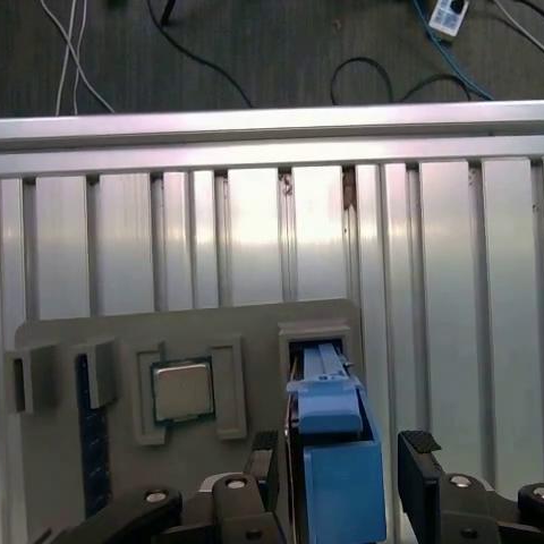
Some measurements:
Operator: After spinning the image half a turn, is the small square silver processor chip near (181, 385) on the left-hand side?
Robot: no
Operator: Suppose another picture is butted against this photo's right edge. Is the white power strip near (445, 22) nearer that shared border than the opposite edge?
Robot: yes
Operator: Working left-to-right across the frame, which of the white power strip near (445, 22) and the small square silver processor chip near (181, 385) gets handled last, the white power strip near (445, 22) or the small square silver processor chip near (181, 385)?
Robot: the white power strip
